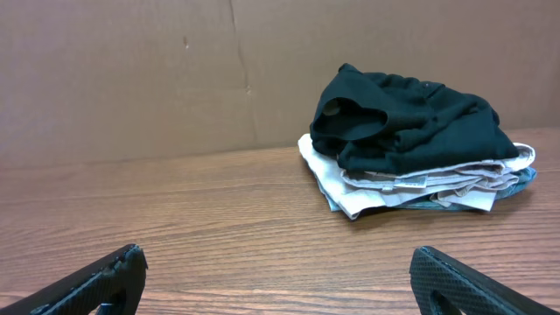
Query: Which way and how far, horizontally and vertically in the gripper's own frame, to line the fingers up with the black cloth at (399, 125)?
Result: You'd move 14.5 cm right and 3.7 cm down.
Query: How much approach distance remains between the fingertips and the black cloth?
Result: Something like 25.4 cm.
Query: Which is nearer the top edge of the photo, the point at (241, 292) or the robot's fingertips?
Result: The robot's fingertips are closer to the top edge than the point at (241, 292).
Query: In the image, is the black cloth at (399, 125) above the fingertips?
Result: Yes.
